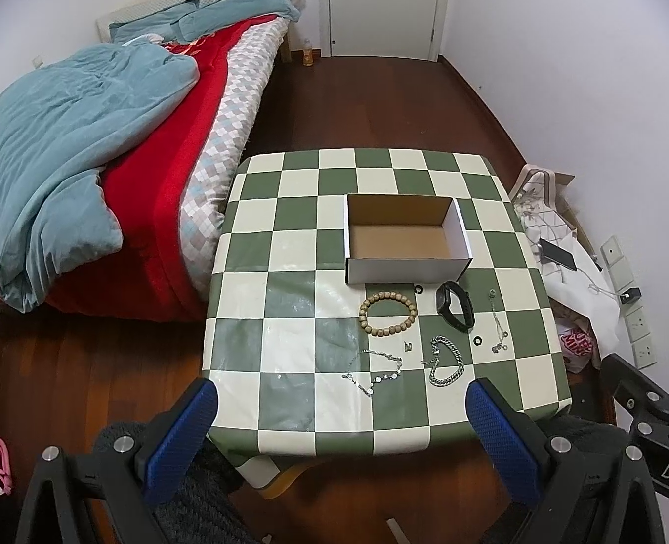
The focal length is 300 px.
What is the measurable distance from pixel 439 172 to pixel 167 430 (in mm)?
617

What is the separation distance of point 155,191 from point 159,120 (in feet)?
0.931

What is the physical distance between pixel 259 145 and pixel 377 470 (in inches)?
53.67

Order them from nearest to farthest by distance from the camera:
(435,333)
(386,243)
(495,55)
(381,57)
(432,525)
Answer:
1. (435,333)
2. (386,243)
3. (432,525)
4. (495,55)
5. (381,57)

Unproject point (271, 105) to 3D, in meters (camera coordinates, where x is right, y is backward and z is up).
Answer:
(-0.357, -1.509, 0.949)

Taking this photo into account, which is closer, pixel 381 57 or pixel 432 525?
pixel 432 525

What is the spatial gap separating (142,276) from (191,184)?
219mm

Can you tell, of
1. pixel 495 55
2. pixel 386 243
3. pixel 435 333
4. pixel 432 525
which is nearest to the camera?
pixel 435 333

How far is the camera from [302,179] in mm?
561

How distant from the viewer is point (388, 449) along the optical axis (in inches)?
13.06

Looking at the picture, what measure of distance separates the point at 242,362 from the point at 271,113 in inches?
58.16

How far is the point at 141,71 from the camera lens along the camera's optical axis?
0.609 m

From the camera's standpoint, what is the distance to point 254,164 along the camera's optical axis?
0.591 meters

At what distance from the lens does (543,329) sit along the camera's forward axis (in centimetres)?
39.8

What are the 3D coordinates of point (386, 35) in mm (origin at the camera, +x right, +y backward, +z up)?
(370, -1736, 1780)

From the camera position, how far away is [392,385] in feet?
1.211

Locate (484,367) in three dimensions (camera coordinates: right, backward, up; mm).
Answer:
(212, -375, -132)

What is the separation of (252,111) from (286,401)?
0.775 meters

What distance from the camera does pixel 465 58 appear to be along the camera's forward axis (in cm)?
149.8

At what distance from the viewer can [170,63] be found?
0.654 meters

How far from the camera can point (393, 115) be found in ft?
4.701

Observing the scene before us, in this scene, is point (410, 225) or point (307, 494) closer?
point (410, 225)

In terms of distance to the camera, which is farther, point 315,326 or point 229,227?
point 229,227
